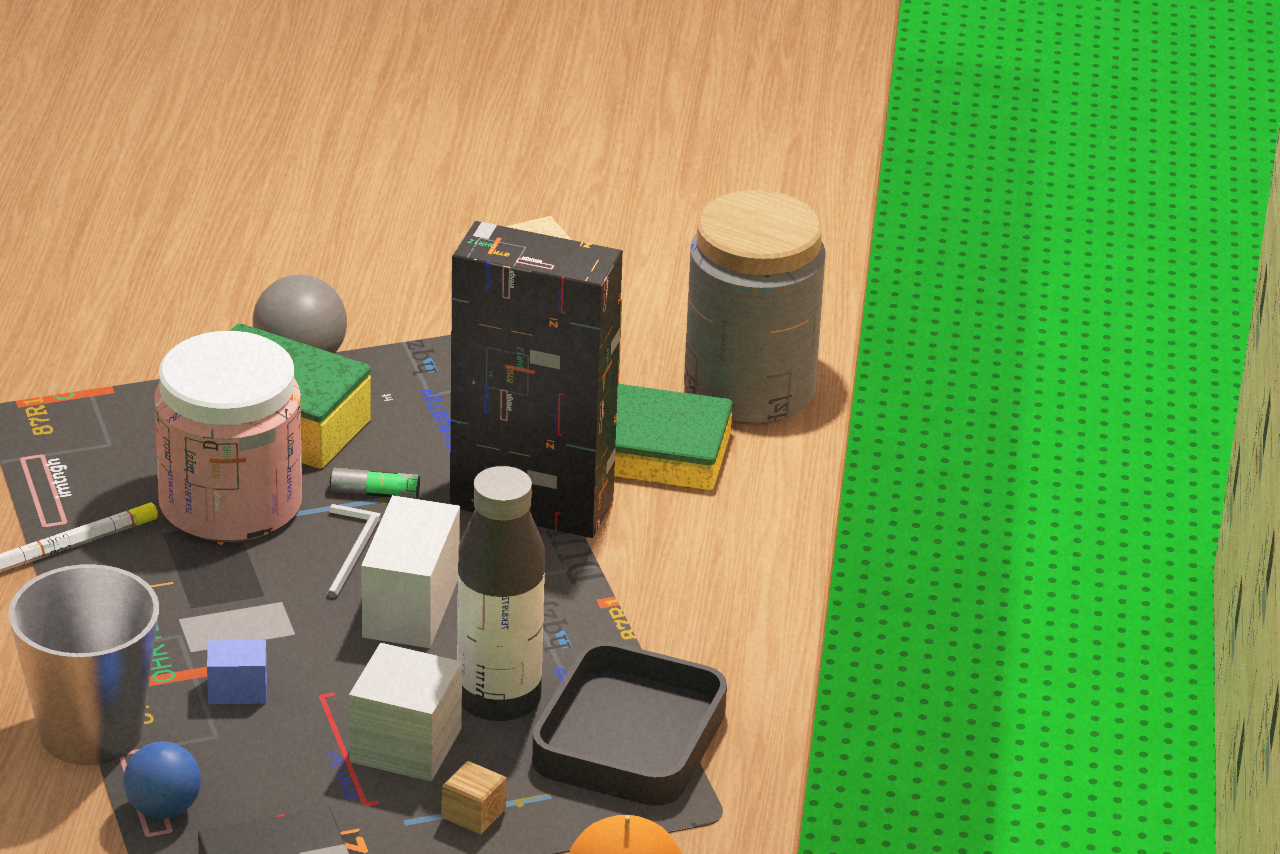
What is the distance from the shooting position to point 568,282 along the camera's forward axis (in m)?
2.20

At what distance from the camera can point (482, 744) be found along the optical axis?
2146 mm

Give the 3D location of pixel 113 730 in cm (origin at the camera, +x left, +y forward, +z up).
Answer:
(27.6, 210.9, -15.9)

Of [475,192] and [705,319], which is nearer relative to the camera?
[705,319]

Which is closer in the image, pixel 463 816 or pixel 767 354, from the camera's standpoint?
pixel 463 816

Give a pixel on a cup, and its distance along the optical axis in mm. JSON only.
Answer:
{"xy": [86, 658], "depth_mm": 2065}

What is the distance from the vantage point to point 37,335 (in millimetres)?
2446

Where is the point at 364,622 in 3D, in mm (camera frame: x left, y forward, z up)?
(151, 2210, -107)

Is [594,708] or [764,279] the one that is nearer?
[594,708]

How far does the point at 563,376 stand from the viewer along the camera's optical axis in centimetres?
223.8

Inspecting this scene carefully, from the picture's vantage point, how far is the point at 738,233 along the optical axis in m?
2.34

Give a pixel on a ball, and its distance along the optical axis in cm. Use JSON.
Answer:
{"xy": [162, 780], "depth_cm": 206.3}

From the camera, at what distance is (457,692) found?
213.3 cm

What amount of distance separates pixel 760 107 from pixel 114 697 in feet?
2.57

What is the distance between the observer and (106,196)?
8.452 feet

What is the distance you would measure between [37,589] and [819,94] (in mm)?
800

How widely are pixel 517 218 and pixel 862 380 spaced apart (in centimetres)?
108.9

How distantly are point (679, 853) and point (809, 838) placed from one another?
1.10m

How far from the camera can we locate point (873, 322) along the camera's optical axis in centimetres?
369.7
